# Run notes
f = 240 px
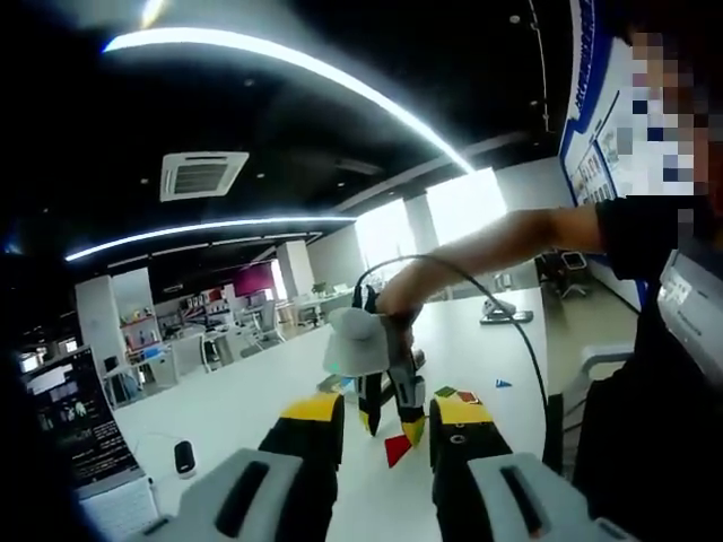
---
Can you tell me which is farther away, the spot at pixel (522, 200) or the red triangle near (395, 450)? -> the spot at pixel (522, 200)
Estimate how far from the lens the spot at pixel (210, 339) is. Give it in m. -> approximately 2.54 m
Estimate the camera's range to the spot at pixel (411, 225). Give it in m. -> approximately 4.52 m
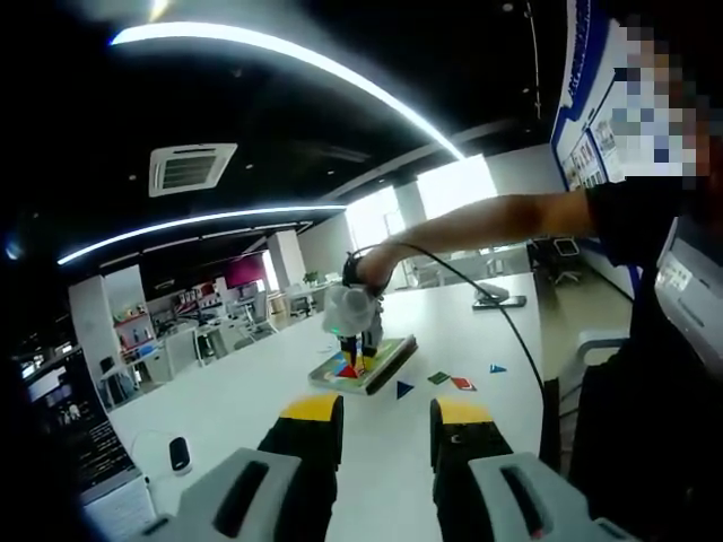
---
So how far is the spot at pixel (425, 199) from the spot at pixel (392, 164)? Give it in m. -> approximately 0.88 m
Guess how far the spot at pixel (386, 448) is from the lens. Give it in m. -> approximately 0.26 m
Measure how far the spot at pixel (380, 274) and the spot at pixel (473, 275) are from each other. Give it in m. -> approximately 2.43 m
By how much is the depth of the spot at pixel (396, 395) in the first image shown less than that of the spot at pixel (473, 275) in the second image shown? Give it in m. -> 2.27 m
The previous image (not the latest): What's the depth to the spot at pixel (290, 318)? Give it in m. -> approximately 4.84 m
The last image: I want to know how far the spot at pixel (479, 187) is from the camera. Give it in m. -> approximately 3.58 m
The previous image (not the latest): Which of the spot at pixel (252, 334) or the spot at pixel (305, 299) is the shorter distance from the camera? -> the spot at pixel (252, 334)
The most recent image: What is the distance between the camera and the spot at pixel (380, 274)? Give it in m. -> approximately 0.38 m
